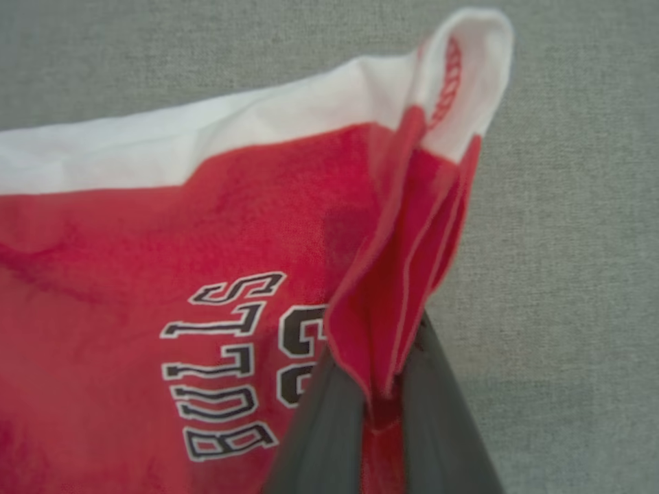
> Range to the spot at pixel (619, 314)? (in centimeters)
12.5
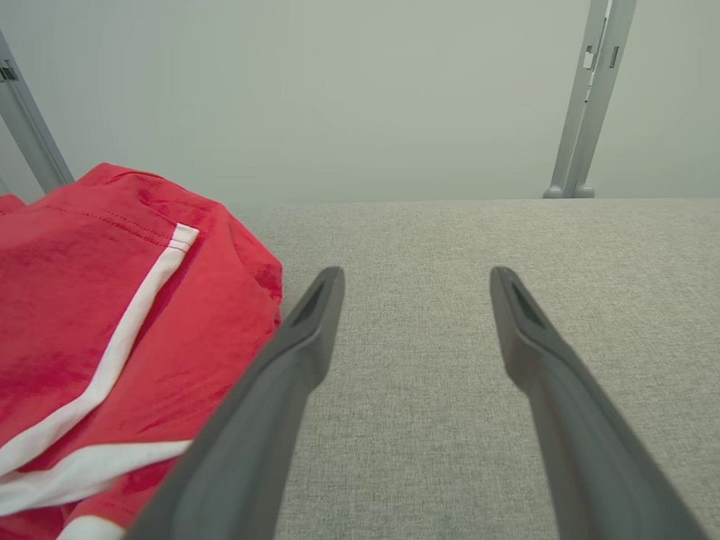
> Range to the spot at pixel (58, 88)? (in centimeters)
67.7
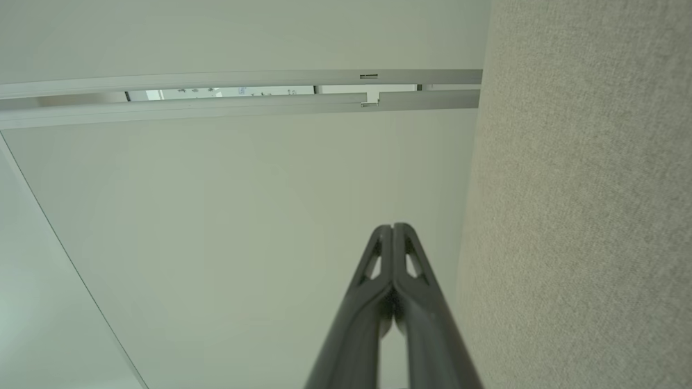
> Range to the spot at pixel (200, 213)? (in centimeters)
84.1
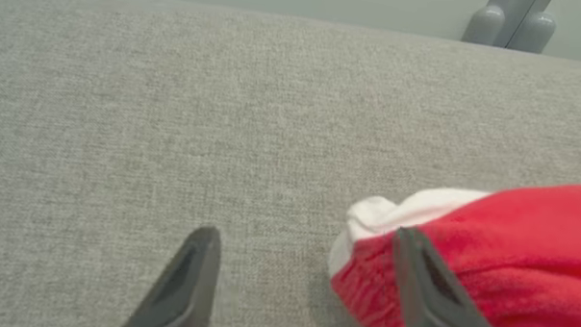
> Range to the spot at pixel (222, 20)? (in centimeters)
24.4
